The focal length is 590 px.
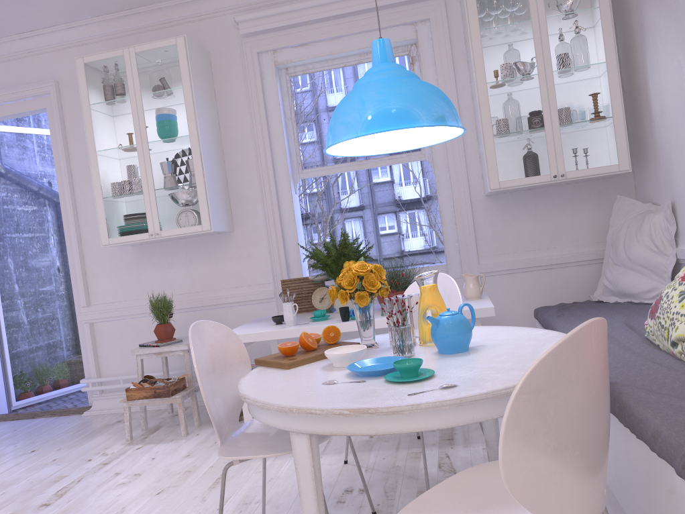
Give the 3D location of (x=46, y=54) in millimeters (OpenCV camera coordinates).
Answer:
(-2254, -1541, 4534)

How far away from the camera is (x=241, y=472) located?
9.51 ft

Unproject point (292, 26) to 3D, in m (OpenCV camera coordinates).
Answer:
(-0.35, -1.62, 4.19)

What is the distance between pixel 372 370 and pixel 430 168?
5.85 meters

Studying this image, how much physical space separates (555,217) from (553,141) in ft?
1.98

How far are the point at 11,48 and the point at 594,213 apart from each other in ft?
14.6

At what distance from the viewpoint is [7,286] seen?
200 inches

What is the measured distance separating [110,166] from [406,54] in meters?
2.19

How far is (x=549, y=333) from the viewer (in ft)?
6.91

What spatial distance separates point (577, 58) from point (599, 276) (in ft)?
4.57

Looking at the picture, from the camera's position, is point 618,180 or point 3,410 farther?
point 3,410

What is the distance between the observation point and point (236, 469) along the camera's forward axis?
9.70 ft

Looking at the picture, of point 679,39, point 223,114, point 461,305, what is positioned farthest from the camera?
point 223,114

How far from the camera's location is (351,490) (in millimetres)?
2524

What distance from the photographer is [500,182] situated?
361 cm

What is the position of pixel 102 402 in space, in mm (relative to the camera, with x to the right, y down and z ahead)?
(-1845, 1121, 4571)

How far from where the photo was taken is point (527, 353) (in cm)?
183

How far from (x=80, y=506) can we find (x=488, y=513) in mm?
2200

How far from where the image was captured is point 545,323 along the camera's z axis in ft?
11.1

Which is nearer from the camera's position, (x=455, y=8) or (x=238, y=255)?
(x=455, y=8)

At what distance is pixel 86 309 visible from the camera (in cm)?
457

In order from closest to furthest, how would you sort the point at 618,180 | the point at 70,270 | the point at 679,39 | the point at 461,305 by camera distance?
1. the point at 461,305
2. the point at 679,39
3. the point at 618,180
4. the point at 70,270

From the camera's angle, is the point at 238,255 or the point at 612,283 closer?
the point at 612,283
